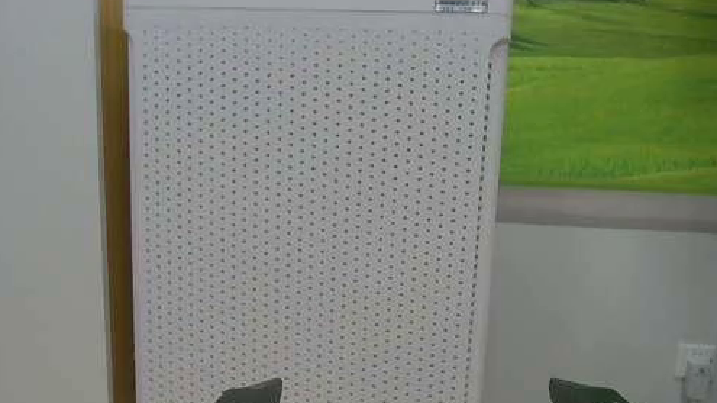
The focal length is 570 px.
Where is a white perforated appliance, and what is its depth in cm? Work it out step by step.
Position in the image: (316, 119)
Edges: (132, 206), (494, 210)
Span in pixels = √((494 − 132)² + (210 − 206)²) = 362 px
Real span ≈ 54.0 cm
Distance from the camera = focal length × real span ÷ span in pixels = 570 × 54.0 ÷ 362 = 85.0 cm
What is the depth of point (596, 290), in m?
1.30
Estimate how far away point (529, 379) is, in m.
1.36
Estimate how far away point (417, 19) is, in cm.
76.3
